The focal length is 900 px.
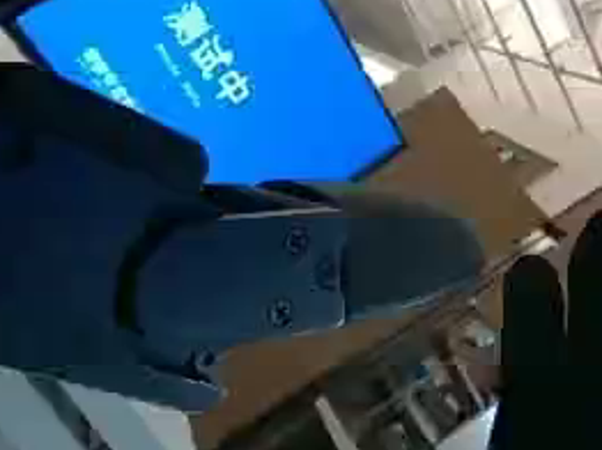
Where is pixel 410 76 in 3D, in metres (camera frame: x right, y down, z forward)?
(0.693, -0.940, 5.635)

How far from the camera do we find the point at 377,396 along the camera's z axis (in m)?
3.510

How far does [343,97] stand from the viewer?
120.7 cm

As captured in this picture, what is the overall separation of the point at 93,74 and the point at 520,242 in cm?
289.2

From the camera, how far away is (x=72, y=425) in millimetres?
1098

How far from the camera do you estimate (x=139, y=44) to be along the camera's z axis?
1.091 meters

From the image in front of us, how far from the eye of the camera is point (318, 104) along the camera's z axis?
1196 mm

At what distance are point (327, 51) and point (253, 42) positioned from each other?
0.103m

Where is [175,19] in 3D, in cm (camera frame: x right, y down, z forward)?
(-15.3, -25.2, 109.9)

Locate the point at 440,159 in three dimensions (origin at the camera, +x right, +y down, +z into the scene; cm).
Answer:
(57.2, -27.0, 366.9)

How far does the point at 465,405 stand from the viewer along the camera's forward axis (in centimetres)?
335.9

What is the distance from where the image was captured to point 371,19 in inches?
218.26

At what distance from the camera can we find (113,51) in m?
1.082

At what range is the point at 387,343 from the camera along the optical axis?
3671 mm
